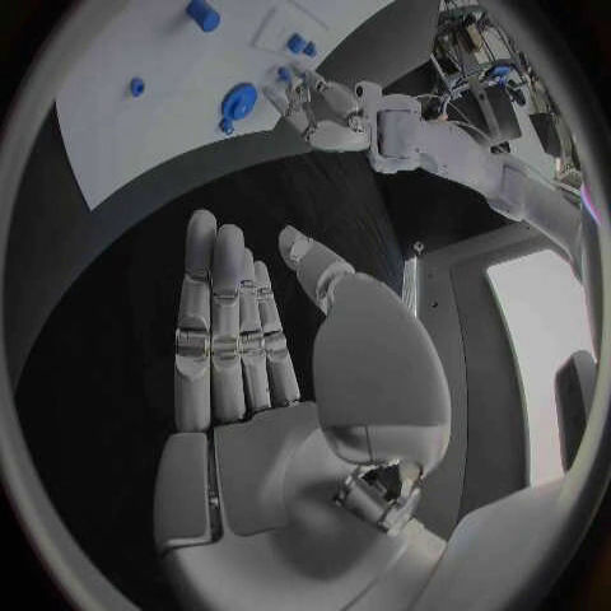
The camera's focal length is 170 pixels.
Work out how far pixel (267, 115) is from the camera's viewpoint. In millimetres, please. 257 millimetres.
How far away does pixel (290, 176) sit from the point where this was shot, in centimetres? Approximately 107.6 centimetres.
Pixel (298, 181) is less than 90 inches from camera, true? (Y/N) Y.
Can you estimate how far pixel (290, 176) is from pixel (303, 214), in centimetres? Estimated: 24.9 centimetres.
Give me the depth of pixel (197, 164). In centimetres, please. Maybe 26.0 centimetres.
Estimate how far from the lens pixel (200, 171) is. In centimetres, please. 28.0 centimetres or so.
